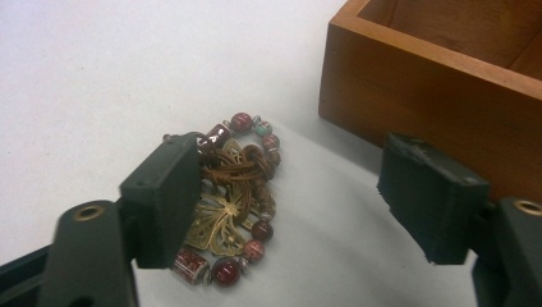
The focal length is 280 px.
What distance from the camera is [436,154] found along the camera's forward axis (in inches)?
2.97

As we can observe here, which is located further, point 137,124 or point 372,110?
point 137,124

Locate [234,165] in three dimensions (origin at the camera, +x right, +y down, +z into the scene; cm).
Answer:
(-1.4, 0.5, 11.2)

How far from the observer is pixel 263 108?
14.0cm

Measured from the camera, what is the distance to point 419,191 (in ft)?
0.244

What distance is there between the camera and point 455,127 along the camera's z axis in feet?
0.303

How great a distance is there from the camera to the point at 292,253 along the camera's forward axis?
0.104 meters

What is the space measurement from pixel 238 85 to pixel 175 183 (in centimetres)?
9.0

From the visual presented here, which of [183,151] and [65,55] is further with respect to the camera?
[65,55]

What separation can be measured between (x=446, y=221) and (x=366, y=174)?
0.053 metres

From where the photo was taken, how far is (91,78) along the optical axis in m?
0.158

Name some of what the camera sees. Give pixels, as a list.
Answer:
- beaded bracelet (234,197)

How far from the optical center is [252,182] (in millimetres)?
110

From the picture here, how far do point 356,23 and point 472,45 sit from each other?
0.073 metres

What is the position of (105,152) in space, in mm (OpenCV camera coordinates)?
(-79, 0, 132)

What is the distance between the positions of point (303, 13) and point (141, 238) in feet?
0.547

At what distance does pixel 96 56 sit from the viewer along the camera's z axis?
0.168 metres

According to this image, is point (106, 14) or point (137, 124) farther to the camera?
point (106, 14)
